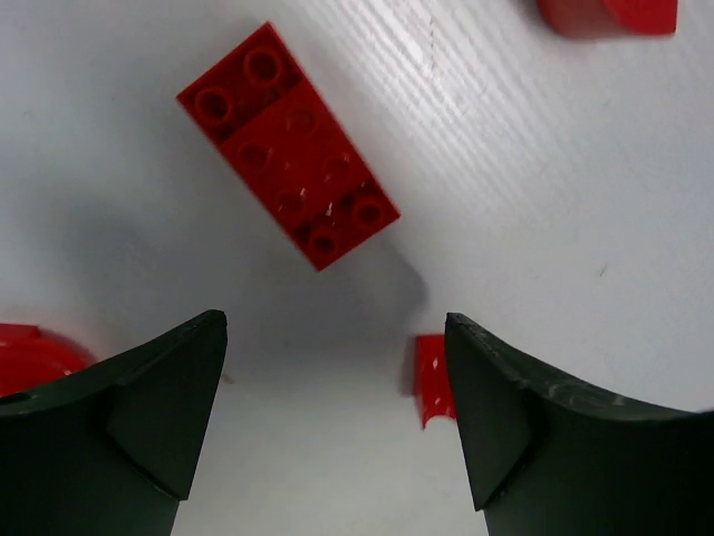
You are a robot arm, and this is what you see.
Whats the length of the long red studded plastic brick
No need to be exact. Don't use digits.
six centimetres

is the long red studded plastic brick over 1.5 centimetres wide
yes

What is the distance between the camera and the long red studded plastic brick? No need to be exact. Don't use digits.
twelve centimetres

